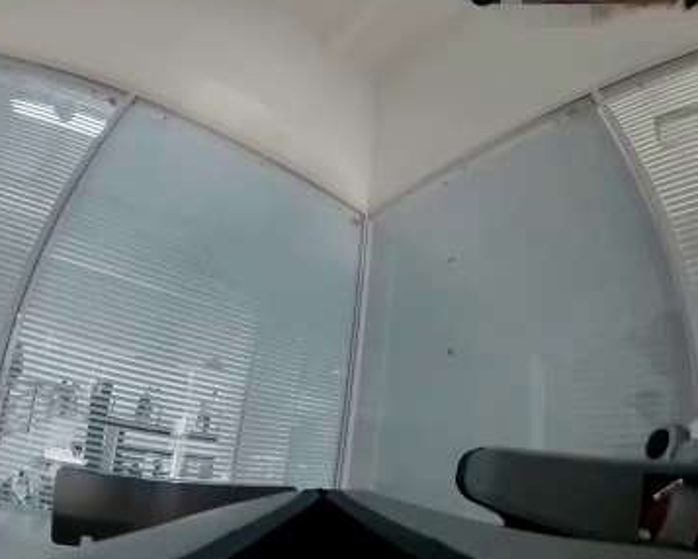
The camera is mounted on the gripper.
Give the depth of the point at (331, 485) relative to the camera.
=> 98.9 cm
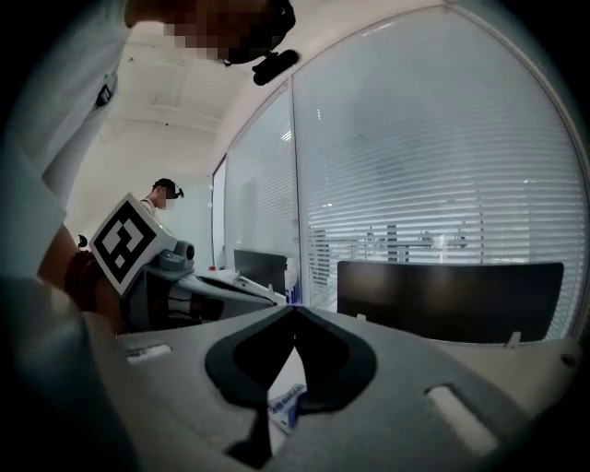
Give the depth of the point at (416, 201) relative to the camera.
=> 33.7 cm
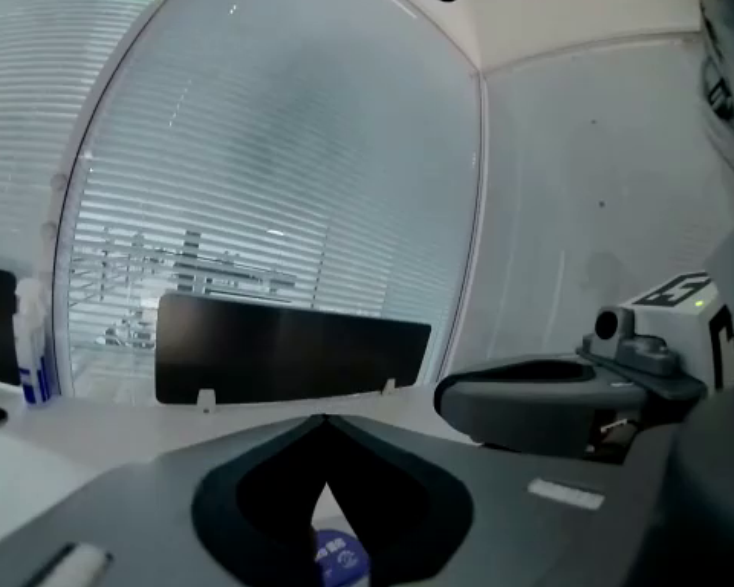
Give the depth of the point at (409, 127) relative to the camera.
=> 65.1 cm
